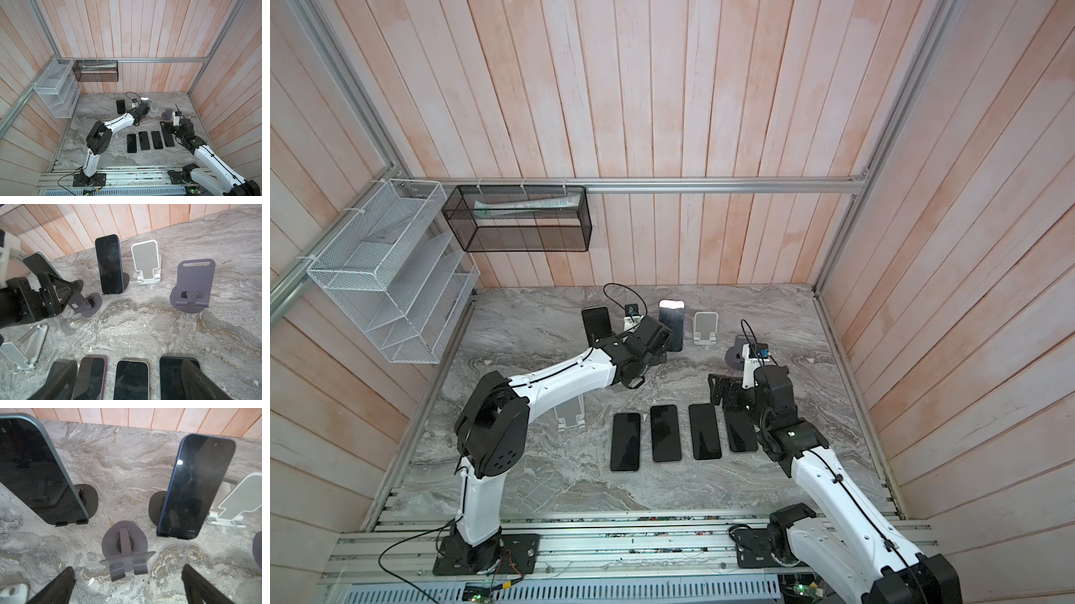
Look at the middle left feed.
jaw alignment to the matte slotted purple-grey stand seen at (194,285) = Right: 13 centimetres, then up: 2 centimetres.
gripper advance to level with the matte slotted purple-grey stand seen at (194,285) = 14 centimetres.
